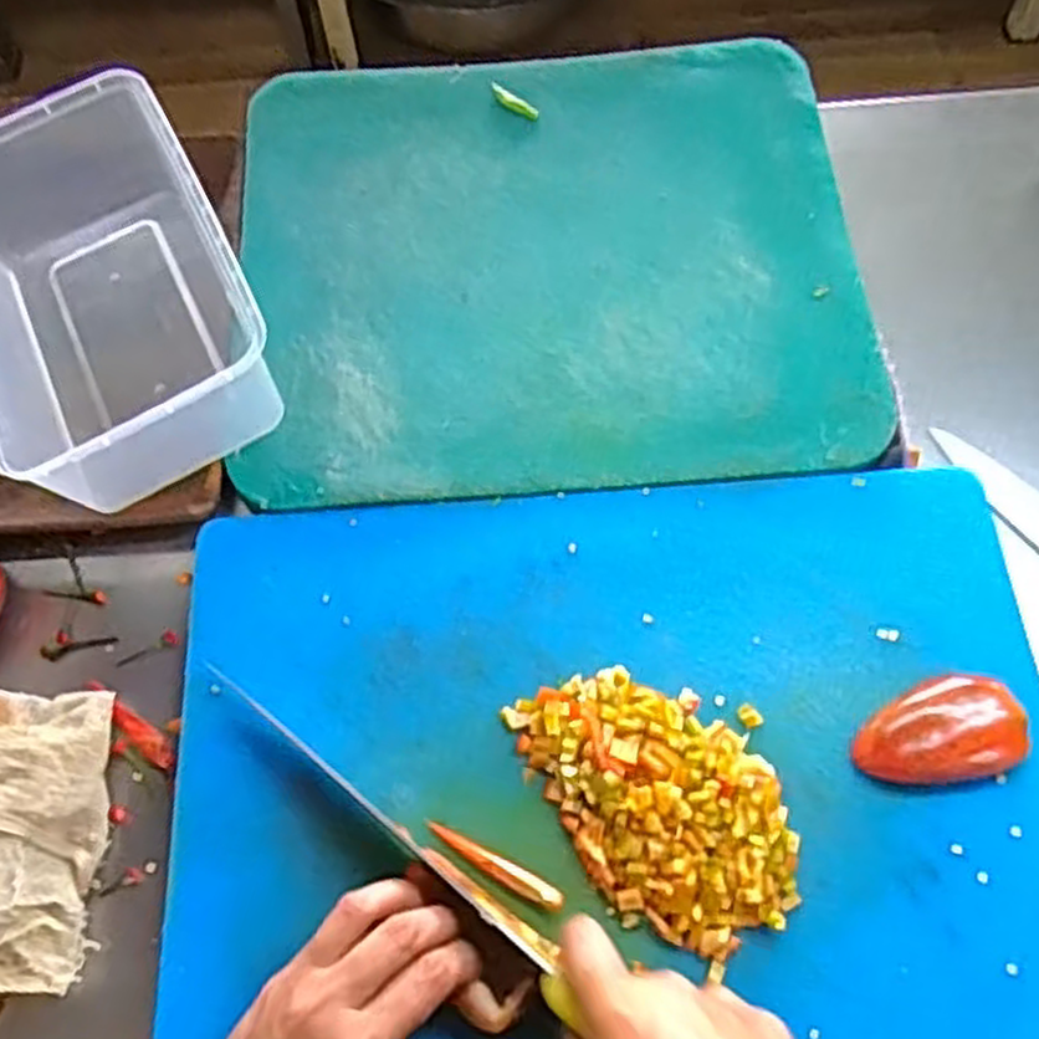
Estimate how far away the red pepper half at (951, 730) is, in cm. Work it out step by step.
Opposite edges: (851, 744), (1028, 721)
Physical size ~ 8.9 cm
Size in the image = sqrt((1028 - 851)**2 + (744 - 721)**2) = 178 px
Focal length ~ 960 px
Depth = focal length * physical size / size in the image = 960 * 8.9 / 178 = 48.0 cm
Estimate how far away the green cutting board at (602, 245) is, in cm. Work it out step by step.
Opposite edges: (226, 463), (897, 412)
Physical size ~ 43.2 cm
Size in the image = sqrt((897 - 226)**2 + (463 - 412)**2) = 673 px
Depth = focal length * physical size / size in the image = 960 * 43.2 / 673 = 61.6 cm
